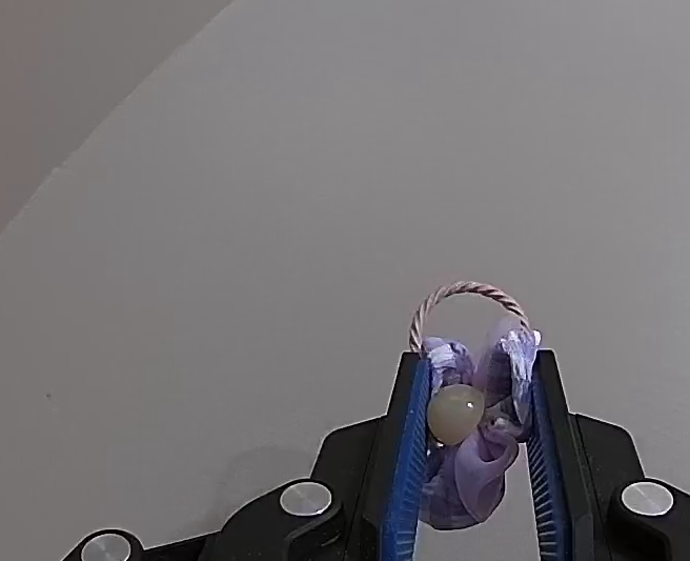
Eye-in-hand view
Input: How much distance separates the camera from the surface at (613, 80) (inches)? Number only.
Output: 9.5
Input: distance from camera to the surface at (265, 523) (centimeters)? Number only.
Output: 8.0
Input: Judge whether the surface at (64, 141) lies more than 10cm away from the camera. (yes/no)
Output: yes
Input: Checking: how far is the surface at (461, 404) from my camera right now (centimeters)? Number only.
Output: 11.2
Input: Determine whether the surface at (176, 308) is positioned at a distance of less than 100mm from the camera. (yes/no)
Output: no
